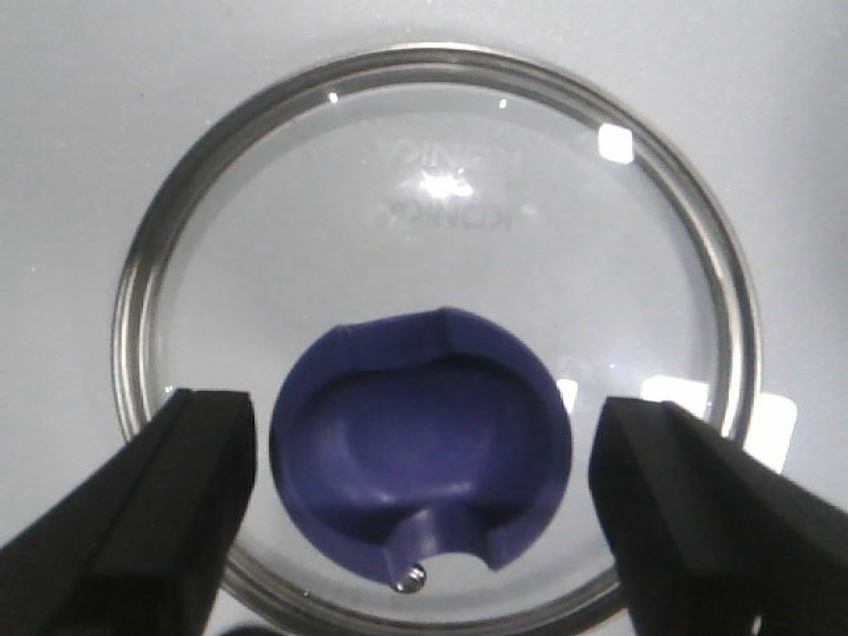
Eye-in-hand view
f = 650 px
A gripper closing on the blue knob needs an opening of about 6.2 centimetres.
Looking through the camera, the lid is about 13.4 centimetres away.
